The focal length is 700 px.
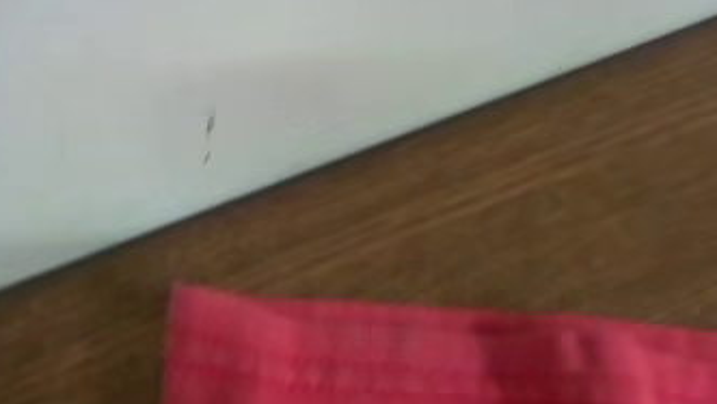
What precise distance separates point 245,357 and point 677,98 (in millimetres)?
126

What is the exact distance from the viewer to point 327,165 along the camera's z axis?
17.4cm

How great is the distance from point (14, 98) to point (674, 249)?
145 mm

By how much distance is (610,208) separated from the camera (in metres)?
0.173

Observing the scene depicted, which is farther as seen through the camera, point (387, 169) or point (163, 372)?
point (387, 169)

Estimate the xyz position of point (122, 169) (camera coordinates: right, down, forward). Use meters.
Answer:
(-0.047, -0.007, 0.137)

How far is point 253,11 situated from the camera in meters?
0.116

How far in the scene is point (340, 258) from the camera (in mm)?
164

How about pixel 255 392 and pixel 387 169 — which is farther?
pixel 387 169

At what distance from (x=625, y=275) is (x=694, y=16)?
0.249 ft

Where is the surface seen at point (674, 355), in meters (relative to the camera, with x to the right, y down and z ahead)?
(0.068, 0.034, 0.158)

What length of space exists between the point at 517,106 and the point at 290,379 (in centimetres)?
8.9

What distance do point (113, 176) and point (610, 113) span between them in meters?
0.123

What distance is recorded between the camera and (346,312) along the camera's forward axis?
0.158 m

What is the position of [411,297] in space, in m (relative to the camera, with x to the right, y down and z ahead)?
(0.012, 0.022, 0.161)

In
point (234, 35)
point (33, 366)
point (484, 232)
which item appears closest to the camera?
point (234, 35)

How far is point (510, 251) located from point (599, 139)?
39mm

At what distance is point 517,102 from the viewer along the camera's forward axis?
184 mm

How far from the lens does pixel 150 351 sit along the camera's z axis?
0.496 feet

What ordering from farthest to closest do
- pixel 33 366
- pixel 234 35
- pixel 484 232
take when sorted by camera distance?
pixel 484 232, pixel 33 366, pixel 234 35

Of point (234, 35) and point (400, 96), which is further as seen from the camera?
point (400, 96)

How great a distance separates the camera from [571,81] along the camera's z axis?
188 mm

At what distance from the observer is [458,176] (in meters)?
0.174
